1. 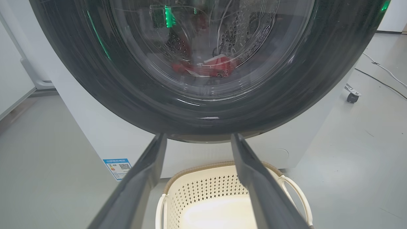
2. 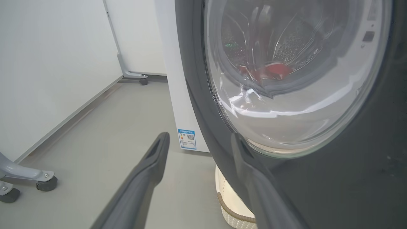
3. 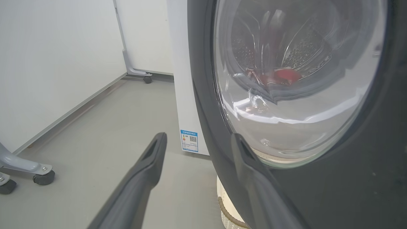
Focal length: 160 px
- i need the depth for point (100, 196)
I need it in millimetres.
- 421 mm
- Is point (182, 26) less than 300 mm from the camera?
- No
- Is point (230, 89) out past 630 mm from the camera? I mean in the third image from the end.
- No
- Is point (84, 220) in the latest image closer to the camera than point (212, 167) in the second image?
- Yes
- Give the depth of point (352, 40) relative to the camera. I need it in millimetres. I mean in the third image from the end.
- 232 mm
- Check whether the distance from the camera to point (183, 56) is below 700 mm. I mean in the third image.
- Yes
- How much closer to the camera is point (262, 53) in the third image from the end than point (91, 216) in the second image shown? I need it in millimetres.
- 70 mm
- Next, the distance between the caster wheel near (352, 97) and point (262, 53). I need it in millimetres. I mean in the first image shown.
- 887 mm
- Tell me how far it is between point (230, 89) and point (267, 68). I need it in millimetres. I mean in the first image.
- 80 mm
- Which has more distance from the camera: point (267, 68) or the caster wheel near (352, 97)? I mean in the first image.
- The caster wheel near (352, 97)
